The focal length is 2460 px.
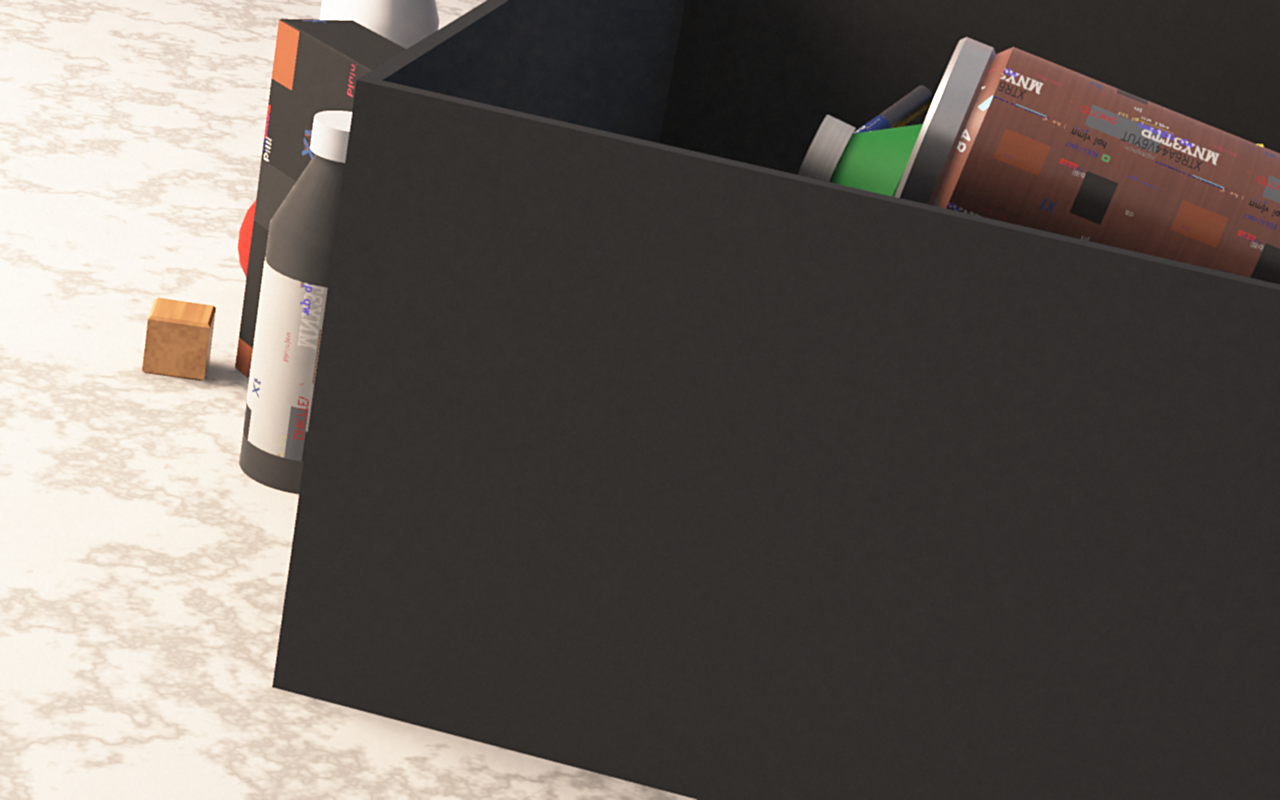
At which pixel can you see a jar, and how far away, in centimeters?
[1093, 165], 91.3 centimeters

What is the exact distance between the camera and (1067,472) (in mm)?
776

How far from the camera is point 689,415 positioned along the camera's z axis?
79.6cm

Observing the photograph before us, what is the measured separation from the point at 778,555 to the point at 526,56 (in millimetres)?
281

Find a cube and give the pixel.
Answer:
(178, 339)

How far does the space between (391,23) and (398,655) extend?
1.544ft

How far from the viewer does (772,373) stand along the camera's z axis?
2.579 feet

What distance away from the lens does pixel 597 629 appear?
2.714 ft

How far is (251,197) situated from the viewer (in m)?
1.383

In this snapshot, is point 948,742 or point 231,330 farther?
point 231,330

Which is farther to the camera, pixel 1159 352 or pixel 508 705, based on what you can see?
pixel 508 705

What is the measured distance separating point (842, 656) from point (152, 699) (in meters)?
0.235

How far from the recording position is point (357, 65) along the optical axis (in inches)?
40.46

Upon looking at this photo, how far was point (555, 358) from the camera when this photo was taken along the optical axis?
2.624 ft

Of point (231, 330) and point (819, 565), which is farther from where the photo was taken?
point (231, 330)

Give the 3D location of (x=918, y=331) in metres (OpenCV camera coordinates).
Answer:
(0.087, -0.022, 0.772)

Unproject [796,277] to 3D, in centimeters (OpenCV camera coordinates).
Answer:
(4.9, -3.9, 77.4)

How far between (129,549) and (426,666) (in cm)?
15.9

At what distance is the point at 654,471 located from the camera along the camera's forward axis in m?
0.805
